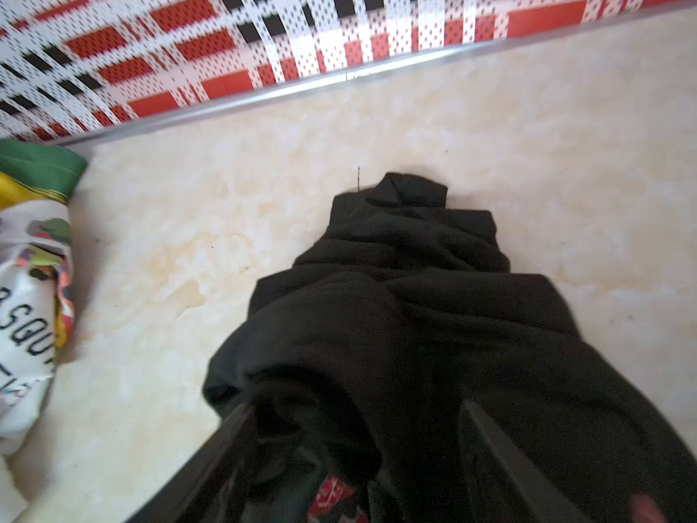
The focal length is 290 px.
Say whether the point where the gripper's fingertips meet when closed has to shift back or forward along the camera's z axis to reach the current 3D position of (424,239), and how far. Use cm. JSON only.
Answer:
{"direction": "forward", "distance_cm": 7.3}

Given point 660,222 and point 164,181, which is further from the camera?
point 164,181

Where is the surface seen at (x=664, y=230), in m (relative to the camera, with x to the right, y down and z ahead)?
(0.203, -0.019, 0.179)

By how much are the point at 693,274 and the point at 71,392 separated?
0.46 metres

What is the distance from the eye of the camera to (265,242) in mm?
258

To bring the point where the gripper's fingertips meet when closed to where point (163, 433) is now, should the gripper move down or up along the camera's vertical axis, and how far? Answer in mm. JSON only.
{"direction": "down", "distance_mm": 70}

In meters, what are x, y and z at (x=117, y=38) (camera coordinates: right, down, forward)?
(-0.255, -0.231, 0.328)

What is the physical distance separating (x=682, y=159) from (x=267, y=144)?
33.5 cm

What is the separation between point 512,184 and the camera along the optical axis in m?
0.22

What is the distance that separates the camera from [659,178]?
0.19 metres

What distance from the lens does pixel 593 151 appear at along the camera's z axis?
209 millimetres

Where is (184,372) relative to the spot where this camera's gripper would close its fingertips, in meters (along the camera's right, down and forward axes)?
(-0.131, 0.033, 0.141)

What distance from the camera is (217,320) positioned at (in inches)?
9.63

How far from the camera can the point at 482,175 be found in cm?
22.6

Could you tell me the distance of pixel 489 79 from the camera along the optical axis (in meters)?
0.26

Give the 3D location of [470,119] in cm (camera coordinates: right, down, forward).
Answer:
(10.6, -11.5, 24.7)

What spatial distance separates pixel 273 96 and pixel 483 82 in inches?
8.77

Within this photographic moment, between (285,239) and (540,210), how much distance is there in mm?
199

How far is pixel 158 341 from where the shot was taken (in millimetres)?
252

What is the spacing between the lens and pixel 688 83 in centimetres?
20.8

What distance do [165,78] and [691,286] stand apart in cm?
53.2

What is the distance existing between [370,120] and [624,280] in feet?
0.75

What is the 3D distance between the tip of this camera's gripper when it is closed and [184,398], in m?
0.19

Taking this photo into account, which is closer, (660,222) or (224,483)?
(224,483)

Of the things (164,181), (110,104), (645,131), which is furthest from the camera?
(110,104)

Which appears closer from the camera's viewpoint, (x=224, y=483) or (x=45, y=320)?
(x=224, y=483)

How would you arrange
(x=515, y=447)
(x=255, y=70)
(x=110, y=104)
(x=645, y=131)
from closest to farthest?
(x=515, y=447) → (x=645, y=131) → (x=255, y=70) → (x=110, y=104)
